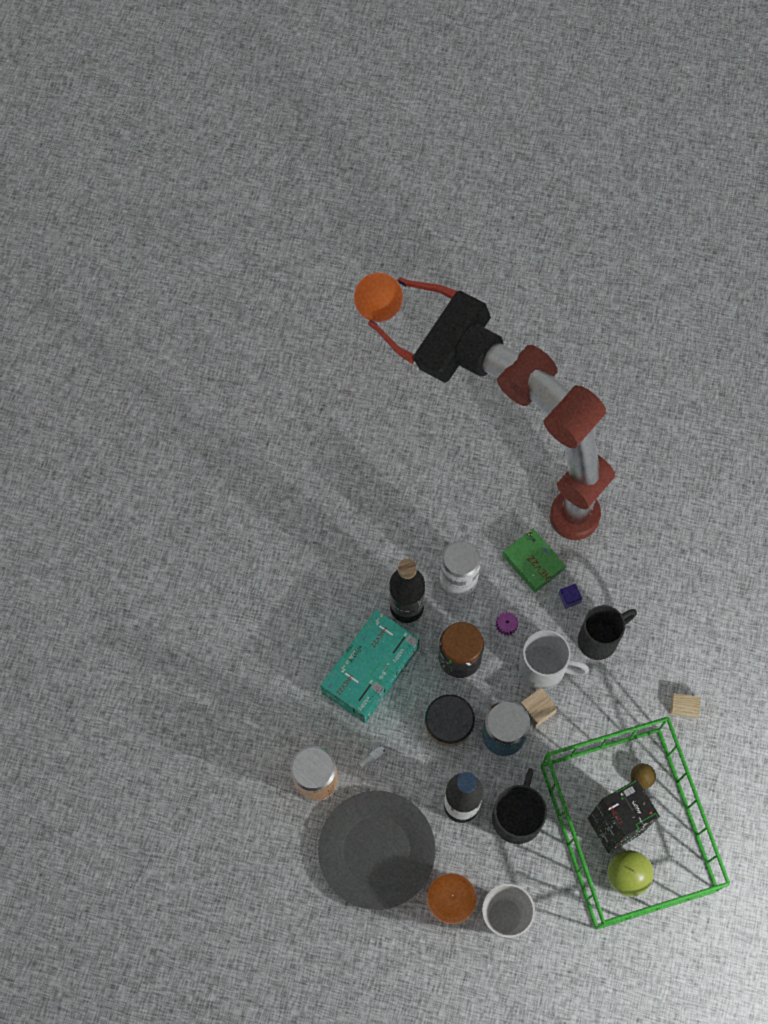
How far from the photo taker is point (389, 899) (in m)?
2.546

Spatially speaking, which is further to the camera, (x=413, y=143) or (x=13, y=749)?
(x=413, y=143)

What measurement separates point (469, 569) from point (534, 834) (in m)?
0.451

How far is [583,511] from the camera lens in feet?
8.775

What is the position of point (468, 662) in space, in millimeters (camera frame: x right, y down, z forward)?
(141, 252, 2591)

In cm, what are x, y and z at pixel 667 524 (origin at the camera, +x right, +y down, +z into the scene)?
(50.8, 2.2, 277.3)

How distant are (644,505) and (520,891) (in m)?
0.738

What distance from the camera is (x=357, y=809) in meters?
2.598

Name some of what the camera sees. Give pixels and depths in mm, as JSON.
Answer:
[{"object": "plate", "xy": [376, 850], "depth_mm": 2582}, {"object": "can", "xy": [460, 568], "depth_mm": 2622}]

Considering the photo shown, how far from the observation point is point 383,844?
8.480ft

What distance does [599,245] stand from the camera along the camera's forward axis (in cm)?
296.5

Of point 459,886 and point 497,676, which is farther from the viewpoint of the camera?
point 497,676

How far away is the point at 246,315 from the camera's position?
2923 millimetres

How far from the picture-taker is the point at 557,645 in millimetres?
2656

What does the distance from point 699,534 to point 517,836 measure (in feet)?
2.128

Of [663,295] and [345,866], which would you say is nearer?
[345,866]

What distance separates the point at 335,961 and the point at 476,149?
5.104ft

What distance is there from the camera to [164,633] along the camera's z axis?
2716 mm
